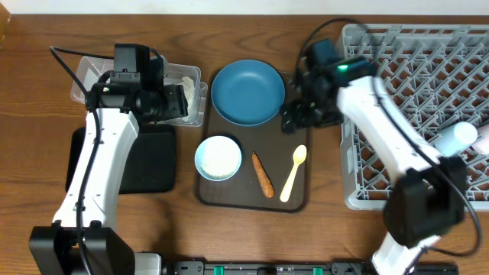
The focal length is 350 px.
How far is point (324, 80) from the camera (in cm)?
58.2
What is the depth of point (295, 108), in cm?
73.5
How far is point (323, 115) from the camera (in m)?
0.70
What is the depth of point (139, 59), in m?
0.60
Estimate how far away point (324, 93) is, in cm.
59.6
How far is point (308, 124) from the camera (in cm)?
72.9
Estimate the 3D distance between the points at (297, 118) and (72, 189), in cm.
45.0
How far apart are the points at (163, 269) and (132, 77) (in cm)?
38.2
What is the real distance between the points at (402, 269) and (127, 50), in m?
0.60
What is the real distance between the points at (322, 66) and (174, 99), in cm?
29.4
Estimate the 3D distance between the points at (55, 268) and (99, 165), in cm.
13.2
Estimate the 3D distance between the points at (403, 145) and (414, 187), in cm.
6.5
